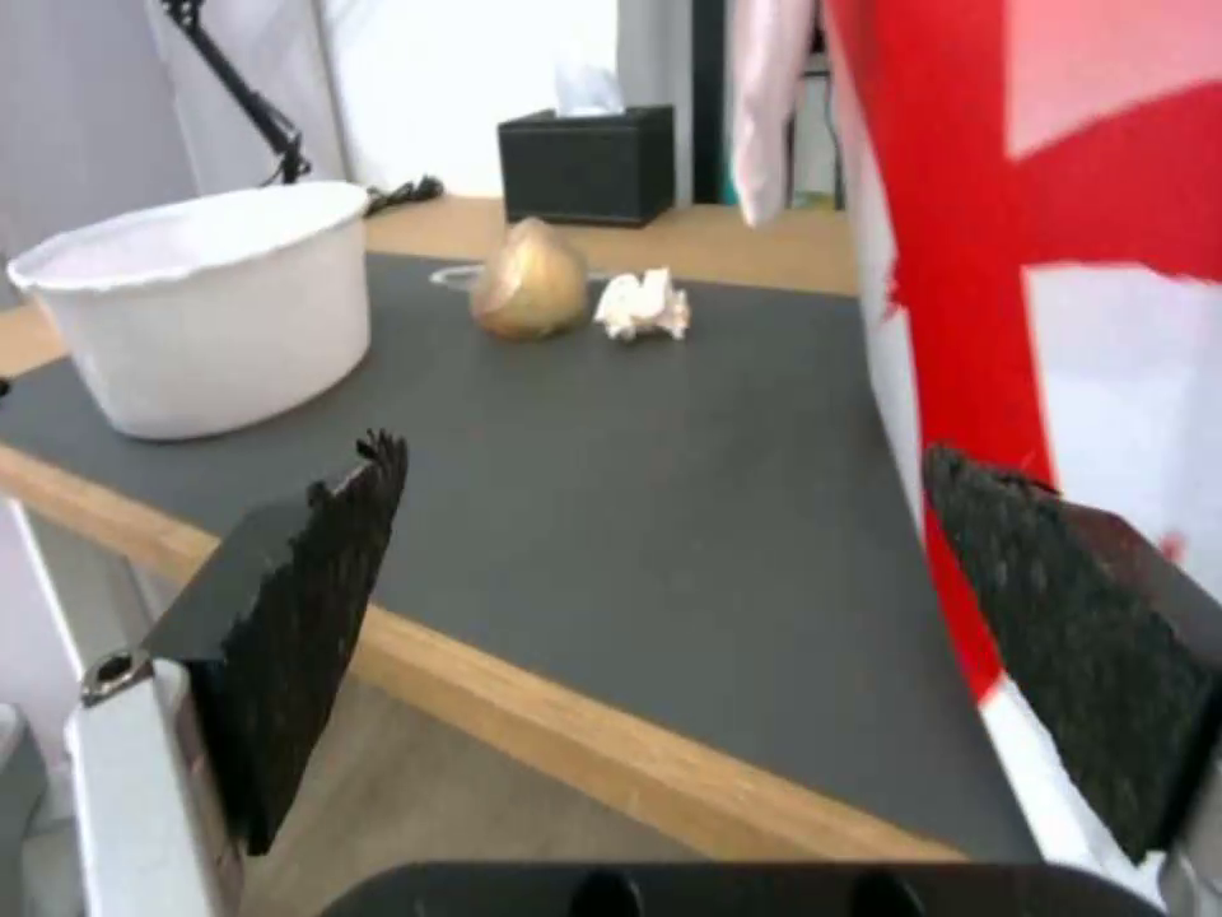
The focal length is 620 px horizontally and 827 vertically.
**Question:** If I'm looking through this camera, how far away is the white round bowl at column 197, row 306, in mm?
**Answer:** 376 millimetres

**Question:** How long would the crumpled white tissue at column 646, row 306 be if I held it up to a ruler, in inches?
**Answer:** 2.8 inches

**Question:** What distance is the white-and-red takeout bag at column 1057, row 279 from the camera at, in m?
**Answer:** 0.145 metres

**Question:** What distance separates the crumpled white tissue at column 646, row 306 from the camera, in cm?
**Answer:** 47.4 centimetres

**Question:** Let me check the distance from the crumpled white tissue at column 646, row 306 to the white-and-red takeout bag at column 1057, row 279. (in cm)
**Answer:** 34.4 centimetres

